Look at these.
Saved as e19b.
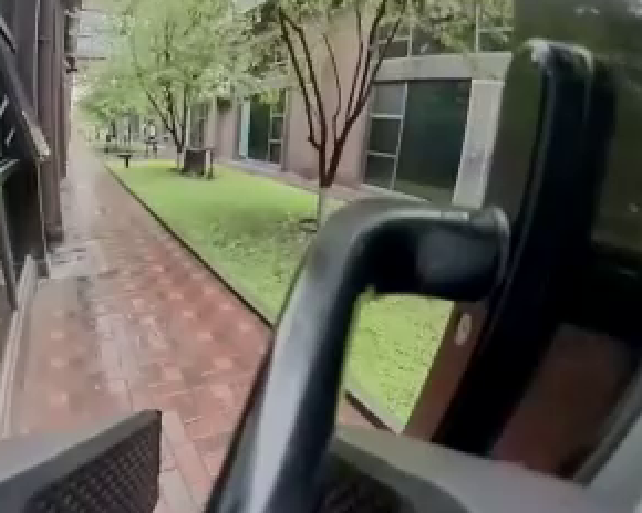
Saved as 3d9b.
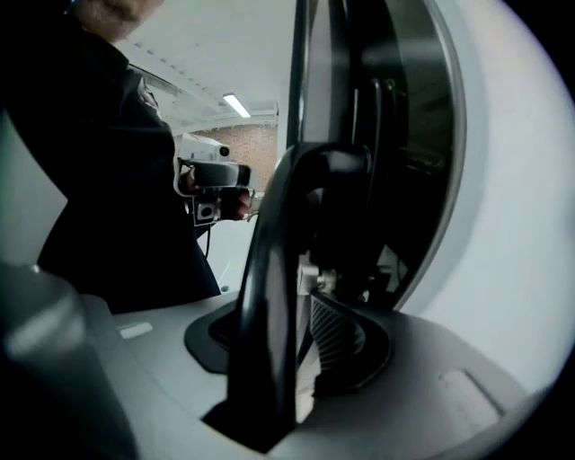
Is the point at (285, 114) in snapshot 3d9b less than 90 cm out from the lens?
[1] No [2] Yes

[1] No

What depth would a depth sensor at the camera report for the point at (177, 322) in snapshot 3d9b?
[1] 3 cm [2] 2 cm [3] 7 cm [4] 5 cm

[4] 5 cm

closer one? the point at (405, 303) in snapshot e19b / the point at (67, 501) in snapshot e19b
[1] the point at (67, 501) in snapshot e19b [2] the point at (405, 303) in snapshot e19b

[1] the point at (67, 501) in snapshot e19b

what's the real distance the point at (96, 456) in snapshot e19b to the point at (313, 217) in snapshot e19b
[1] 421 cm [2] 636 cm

[1] 421 cm

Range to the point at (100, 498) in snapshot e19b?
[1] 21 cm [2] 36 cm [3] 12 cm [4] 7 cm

[4] 7 cm

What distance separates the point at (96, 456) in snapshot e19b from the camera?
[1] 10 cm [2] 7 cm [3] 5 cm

[2] 7 cm

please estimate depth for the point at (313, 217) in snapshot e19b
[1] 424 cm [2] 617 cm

[1] 424 cm

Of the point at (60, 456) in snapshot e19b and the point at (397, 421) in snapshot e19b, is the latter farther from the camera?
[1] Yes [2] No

[1] Yes

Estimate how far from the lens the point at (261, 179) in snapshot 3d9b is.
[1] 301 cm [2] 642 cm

[1] 301 cm

